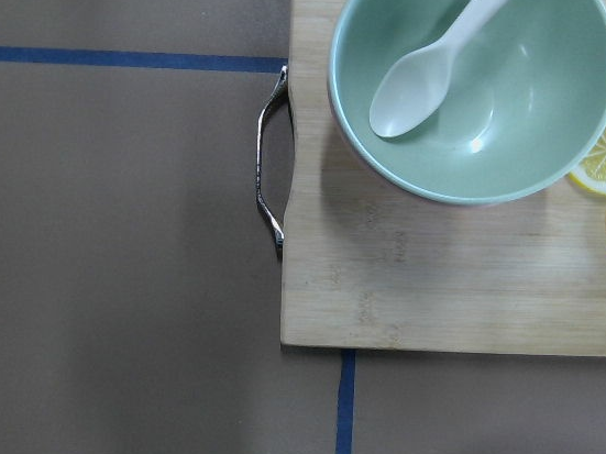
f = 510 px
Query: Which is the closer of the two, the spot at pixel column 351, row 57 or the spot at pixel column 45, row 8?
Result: The spot at pixel column 351, row 57.
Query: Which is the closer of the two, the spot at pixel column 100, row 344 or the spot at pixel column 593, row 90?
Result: The spot at pixel column 593, row 90.
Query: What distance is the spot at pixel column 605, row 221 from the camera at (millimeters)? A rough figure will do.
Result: 318 mm.
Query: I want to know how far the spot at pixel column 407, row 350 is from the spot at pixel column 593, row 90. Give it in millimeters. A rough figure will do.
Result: 172 mm.
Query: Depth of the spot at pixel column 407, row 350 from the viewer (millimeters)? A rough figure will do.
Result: 310 mm.
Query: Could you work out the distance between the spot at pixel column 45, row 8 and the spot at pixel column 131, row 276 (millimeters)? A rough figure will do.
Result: 186 mm.
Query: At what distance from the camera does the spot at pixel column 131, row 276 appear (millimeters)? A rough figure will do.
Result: 321 mm.
